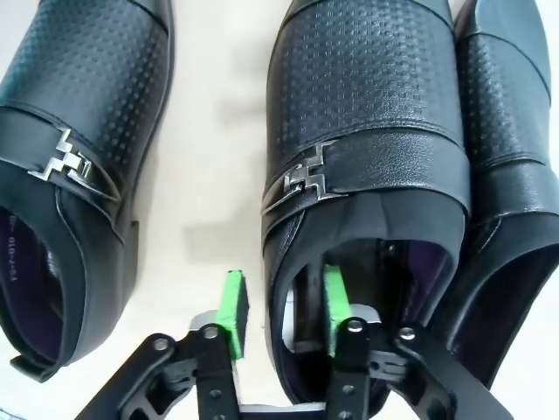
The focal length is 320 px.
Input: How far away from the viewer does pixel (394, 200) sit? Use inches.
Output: roughly 3.7 in
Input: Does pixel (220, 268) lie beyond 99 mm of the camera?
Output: yes
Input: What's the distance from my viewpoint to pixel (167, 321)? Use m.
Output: roughly 0.221 m
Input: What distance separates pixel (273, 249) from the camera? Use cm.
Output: roughly 11.9 cm
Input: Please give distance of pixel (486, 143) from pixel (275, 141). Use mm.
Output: roughly 94 mm
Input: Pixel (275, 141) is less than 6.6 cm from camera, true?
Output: no
